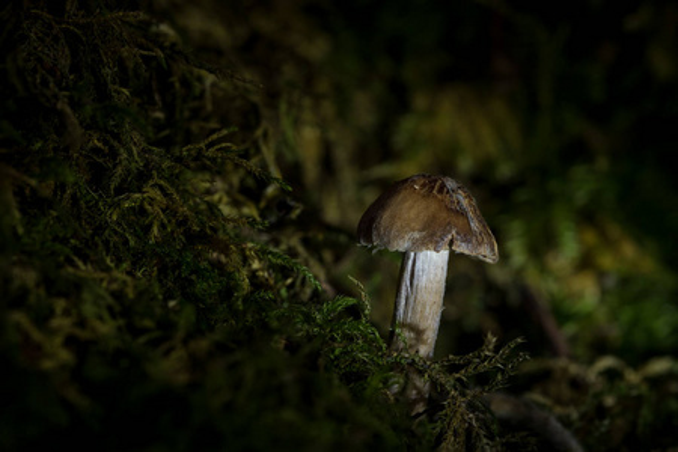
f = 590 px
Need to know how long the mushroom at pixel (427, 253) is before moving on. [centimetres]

4.8

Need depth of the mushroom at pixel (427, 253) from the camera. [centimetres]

13.8

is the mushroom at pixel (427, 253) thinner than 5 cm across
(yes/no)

Yes.

